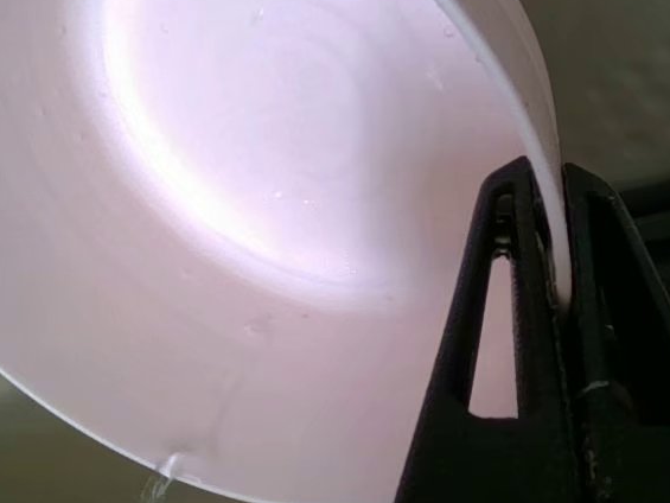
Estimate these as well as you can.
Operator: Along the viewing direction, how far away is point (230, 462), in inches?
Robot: 6.9 in
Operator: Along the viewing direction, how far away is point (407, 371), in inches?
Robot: 7.0 in
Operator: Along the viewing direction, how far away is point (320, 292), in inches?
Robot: 7.7 in
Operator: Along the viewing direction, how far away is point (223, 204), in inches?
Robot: 7.7 in
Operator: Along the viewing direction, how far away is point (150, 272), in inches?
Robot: 7.7 in
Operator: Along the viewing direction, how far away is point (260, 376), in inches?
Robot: 7.4 in
